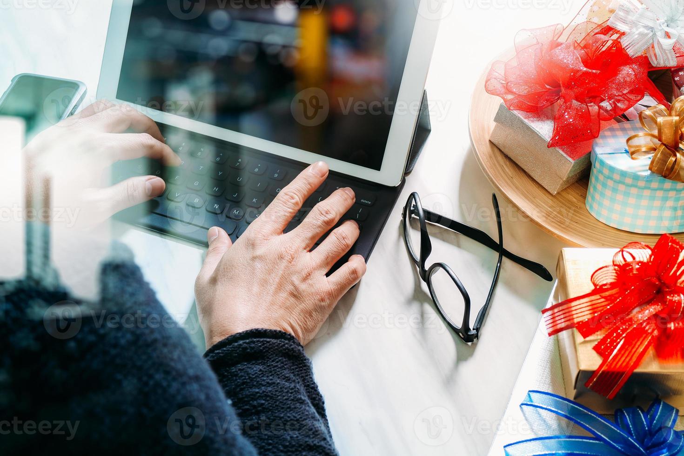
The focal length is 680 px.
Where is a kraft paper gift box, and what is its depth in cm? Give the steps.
Pixel: (537, 151)
Edge pixels: (494, 118), (586, 174)
Apparent size = √((586 - 494)² + (174 - 118)²) = 108 px
Physical size ≈ 9.8 cm
Distance = focal length × physical size / apparent size = 680 × 9.8 / 108 = 61.7 cm
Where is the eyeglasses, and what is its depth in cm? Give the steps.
Pixel: (447, 274)
Edge pixels: (409, 196), (486, 315)
Apparent size = √((486 - 409)² + (315 - 196)²) = 142 px
Physical size ≈ 12.8 cm
Distance = focal length × physical size / apparent size = 680 × 12.8 / 142 = 61.3 cm
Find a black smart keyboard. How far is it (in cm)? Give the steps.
Pixel: (238, 191)
Edge pixels: (113, 178), (392, 205)
Apparent size = √((392 - 113)² + (205 - 178)²) = 280 px
Physical size ≈ 27.2 cm
Distance = focal length × physical size / apparent size = 680 × 27.2 / 280 = 66.1 cm
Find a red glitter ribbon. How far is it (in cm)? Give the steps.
Pixel: (573, 78)
Edge pixels: (487, 74), (657, 90)
Apparent size = √((657 - 487)² + (90 - 74)²) = 171 px
Physical size ≈ 14.8 cm
Distance = focal length × physical size / apparent size = 680 × 14.8 / 171 = 58.9 cm
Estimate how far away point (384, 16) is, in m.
0.624
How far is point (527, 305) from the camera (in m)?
0.607
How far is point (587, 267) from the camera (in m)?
0.552
